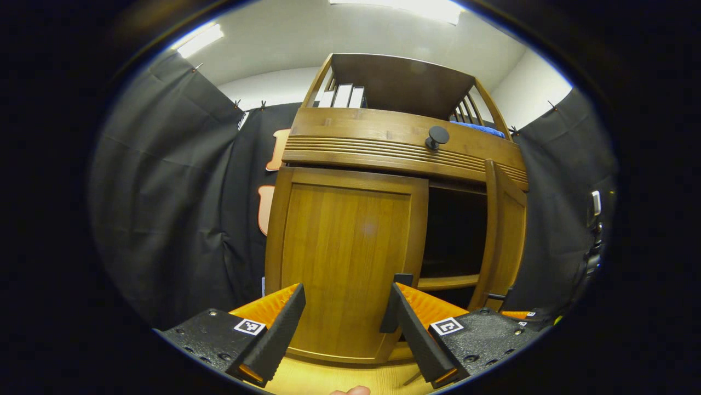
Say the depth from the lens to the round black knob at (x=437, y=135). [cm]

25.7

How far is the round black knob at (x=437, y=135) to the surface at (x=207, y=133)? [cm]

108.7

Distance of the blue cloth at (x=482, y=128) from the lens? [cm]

32.2

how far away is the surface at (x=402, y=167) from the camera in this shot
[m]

0.289

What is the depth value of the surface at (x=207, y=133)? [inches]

26.8

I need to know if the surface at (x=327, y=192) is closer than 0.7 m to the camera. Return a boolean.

True

